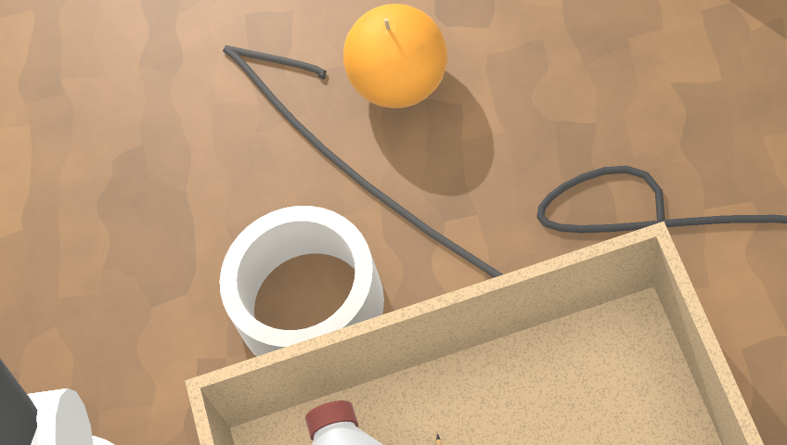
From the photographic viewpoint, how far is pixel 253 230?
911 millimetres

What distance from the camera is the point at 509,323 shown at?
0.886 meters

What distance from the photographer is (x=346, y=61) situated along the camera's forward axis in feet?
3.156

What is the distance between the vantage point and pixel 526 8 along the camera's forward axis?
101.7cm

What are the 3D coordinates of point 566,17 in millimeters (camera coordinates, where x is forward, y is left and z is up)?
(1009, -123, 147)

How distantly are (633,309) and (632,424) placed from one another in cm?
7.6

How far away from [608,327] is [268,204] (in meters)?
0.248

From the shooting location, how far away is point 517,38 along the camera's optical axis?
1.007m

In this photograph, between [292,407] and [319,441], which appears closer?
[319,441]

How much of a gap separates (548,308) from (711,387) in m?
0.114

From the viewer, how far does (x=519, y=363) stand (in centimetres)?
89.1

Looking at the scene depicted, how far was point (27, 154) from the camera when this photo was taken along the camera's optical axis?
1.022 m

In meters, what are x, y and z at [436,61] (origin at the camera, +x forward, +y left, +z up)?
(0.953, -0.029, 0.108)

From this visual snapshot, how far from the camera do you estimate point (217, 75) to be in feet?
3.377

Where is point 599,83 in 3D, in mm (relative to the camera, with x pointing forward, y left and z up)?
(980, -143, 96)

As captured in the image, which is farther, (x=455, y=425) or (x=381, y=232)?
(x=381, y=232)

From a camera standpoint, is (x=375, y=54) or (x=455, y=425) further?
(x=375, y=54)

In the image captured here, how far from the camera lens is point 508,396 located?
2.895 feet

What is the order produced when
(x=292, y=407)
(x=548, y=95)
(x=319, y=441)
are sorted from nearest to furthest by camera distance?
(x=319, y=441), (x=292, y=407), (x=548, y=95)

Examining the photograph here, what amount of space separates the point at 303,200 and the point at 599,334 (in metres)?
0.225

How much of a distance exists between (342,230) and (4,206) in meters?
0.265

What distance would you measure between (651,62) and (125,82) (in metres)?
0.380

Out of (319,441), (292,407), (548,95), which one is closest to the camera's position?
(319,441)
